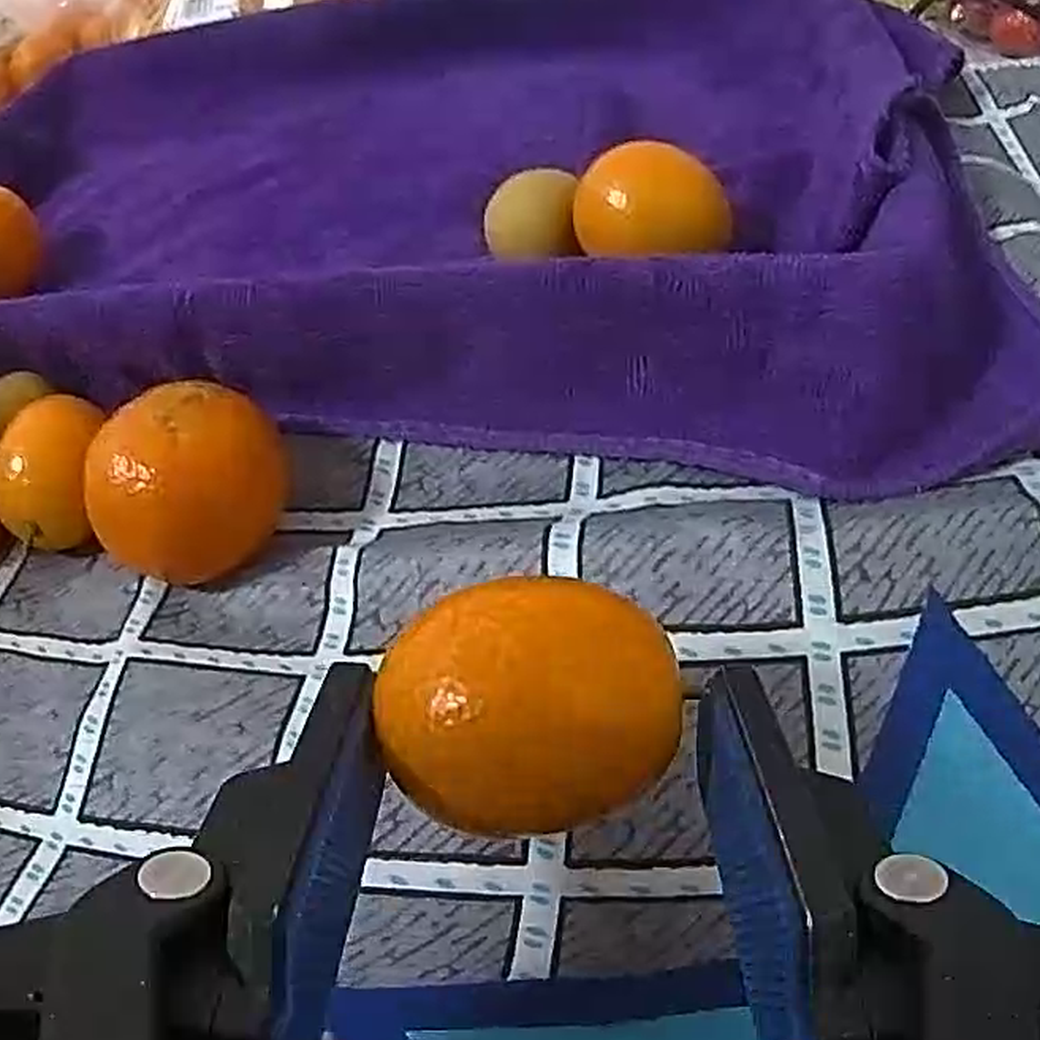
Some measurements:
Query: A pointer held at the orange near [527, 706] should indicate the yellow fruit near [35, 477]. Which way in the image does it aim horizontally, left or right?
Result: left
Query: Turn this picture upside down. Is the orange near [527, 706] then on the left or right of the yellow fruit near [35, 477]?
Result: left
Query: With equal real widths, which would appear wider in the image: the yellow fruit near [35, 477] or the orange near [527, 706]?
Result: the orange
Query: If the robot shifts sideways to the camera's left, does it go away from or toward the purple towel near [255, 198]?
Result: toward
